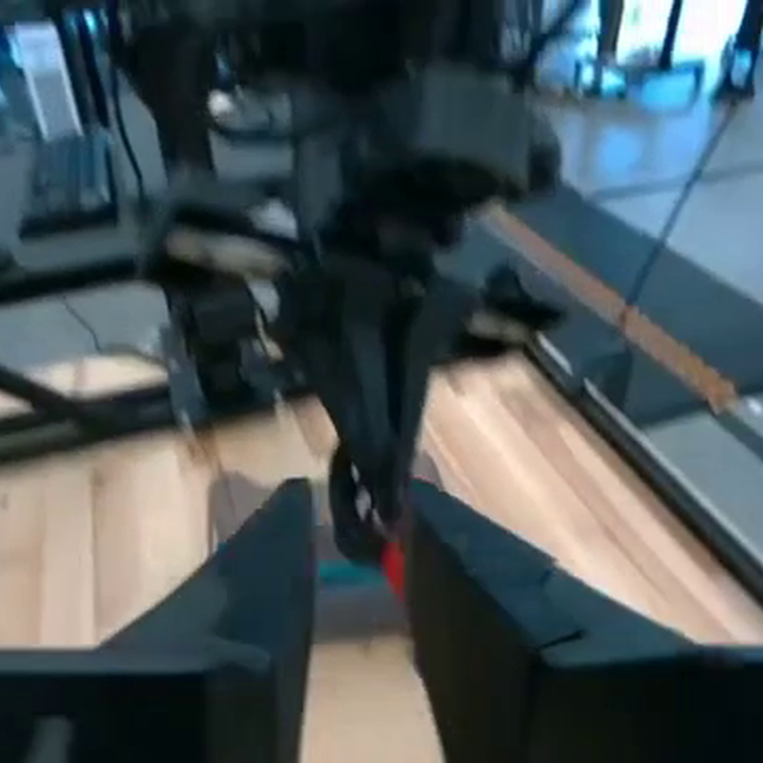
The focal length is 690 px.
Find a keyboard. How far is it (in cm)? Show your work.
Position in the image: (71, 193)
Edge pixels: (27, 191), (111, 177)
Span in the image = √((111 - 27)² + (191 - 177)²) = 85 px
Actual span ≈ 14.2 cm
Distance from the camera = focal length × actual span / span in the image = 690 × 14.2 / 85 = 115.3 cm
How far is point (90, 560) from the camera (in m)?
0.64
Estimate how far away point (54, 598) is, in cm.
61.2
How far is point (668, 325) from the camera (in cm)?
234.9
